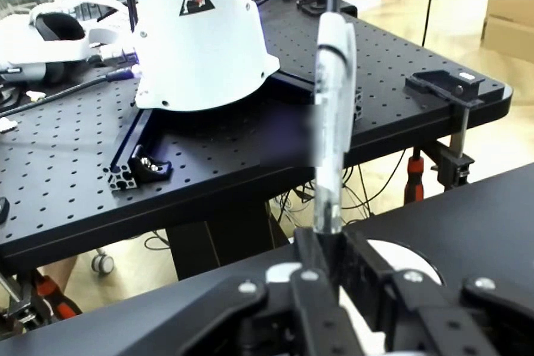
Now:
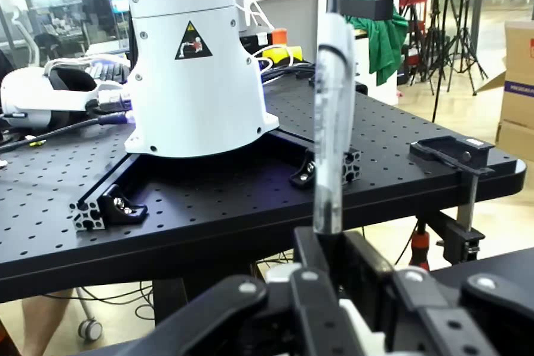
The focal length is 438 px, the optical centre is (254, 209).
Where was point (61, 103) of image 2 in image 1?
[55, 55]
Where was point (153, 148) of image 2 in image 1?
[164, 102]
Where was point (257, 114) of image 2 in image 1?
[259, 60]
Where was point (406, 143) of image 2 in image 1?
[401, 75]
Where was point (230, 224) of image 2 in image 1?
[249, 172]
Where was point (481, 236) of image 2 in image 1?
[471, 161]
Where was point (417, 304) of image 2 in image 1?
on the gripper
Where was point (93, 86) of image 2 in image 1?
[81, 31]
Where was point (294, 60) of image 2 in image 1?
out of view
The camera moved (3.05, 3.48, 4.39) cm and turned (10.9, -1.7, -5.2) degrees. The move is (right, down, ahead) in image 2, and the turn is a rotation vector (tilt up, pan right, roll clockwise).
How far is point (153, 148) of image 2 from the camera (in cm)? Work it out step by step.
Match in image 1: (164, 102)
Lens distortion: small
Without the rotation = (164, 102) rotated by (-10.9, 1.7, 5.2) degrees = (186, 181)
Shift in x = 186 - 153 = 33 px
Pixels from centre = 186 - 254 = -68 px
Depth = (focal length * move right - pixels from centre * move ahead) / shift = (438 * 3.05 - (-68) * 4.39) / 33 = (1335.9 - (-298.52)) / 33 = 1634.42 / 33 = 49.5 cm
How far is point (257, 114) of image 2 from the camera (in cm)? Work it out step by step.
Match in image 1: (259, 60)
Lens distortion: small
Without the rotation = (259, 60) rotated by (-10.9, 1.7, 5.2) degrees = (281, 150)
Shift in y = 150 - 114 = 36 px
Pixels from centre = 150 - 209 = -59 px
Depth = (focal length * move down - pixels from centre * move ahead) / shift = (438 * 3.48 - (-59) * 4.39) / 36 = (1524.24 - (-259.01)) / 36 = 1783.25 / 36 = 49.5 cm
